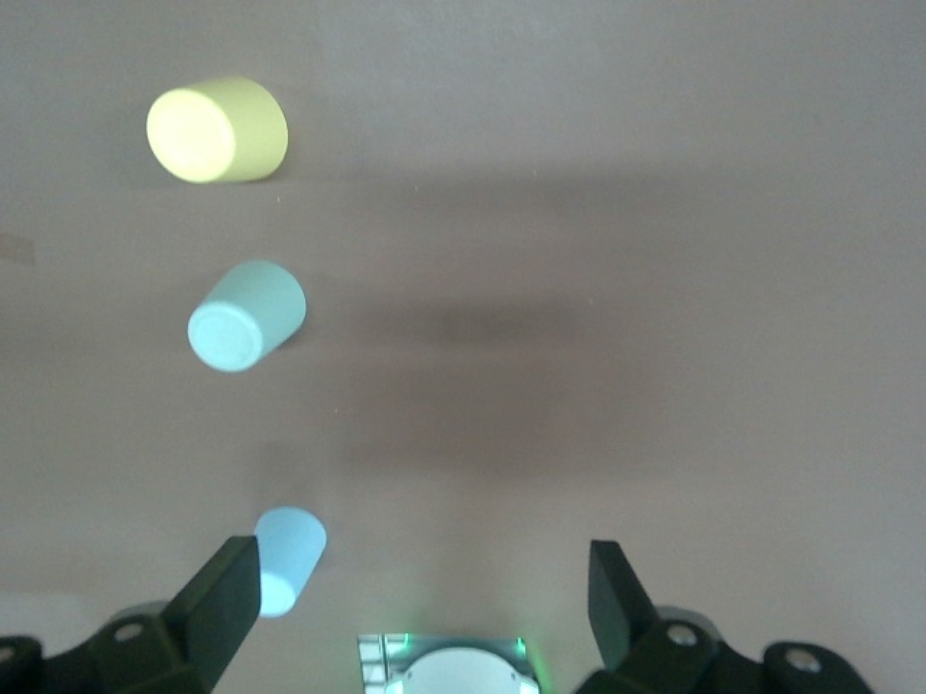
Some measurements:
For the gripper to distance itself from the yellow cup near (217, 129), does it need to move left or right?
Answer:
right
To be placed on the yellow cup near (217, 129), does the blue cup near (252, 311) have to go down or up in the frame?
Answer:
up
Looking at the image, is the blue cup near (252, 311) to the left or to the right of the gripper's fingertips?
Answer:
left
